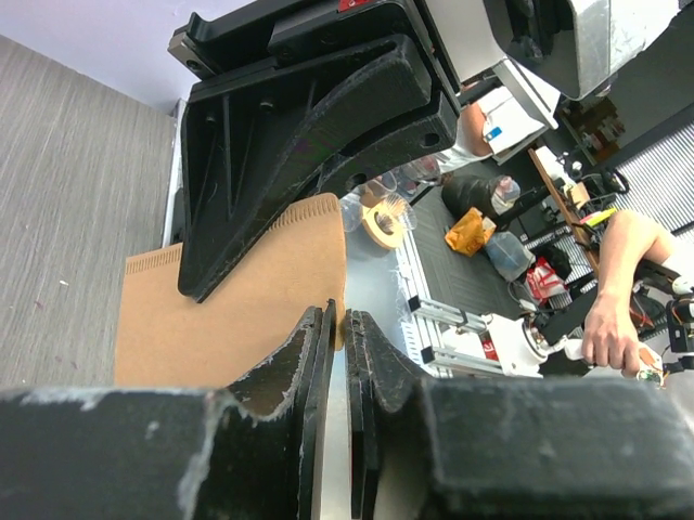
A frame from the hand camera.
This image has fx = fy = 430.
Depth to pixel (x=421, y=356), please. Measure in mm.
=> 820 mm
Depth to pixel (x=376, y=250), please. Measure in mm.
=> 910 mm
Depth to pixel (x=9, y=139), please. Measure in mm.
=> 500 mm
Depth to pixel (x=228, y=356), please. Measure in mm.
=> 158 mm
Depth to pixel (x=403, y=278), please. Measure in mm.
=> 925 mm
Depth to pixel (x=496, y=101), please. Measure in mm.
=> 1506 mm
